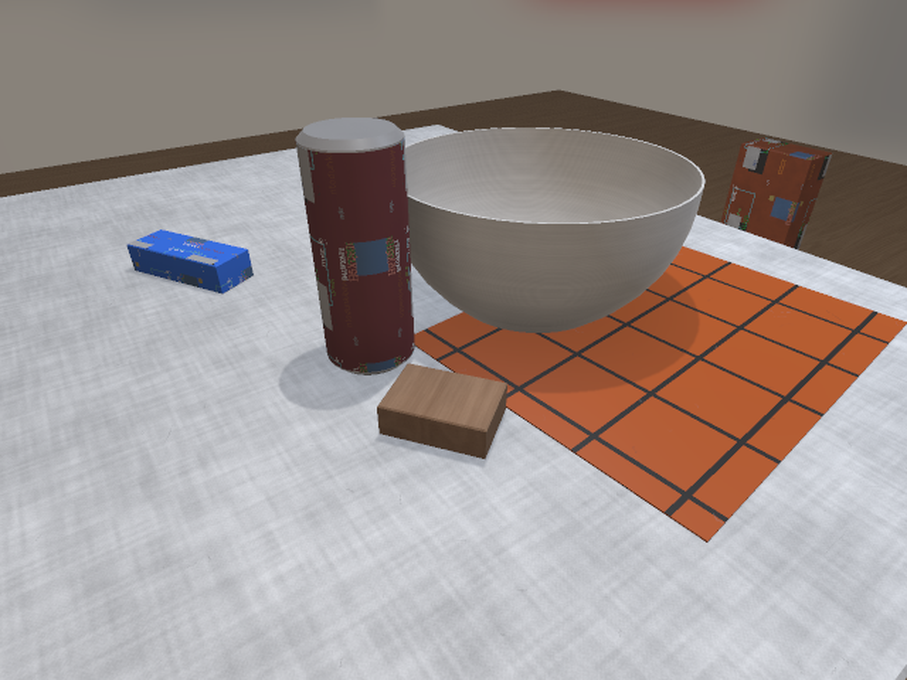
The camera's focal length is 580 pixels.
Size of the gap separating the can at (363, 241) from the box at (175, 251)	114 millimeters
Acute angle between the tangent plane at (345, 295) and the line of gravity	0 degrees
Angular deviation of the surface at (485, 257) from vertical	6 degrees
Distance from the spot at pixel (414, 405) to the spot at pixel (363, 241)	86 millimeters
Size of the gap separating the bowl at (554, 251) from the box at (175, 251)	122 millimeters
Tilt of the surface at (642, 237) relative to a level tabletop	87 degrees
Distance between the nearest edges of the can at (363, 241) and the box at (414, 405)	16 millimeters
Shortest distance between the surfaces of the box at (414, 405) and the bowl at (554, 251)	48 millimeters
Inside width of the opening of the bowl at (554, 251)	195 millimeters
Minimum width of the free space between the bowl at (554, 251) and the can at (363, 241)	5 millimeters
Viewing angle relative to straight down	57 degrees
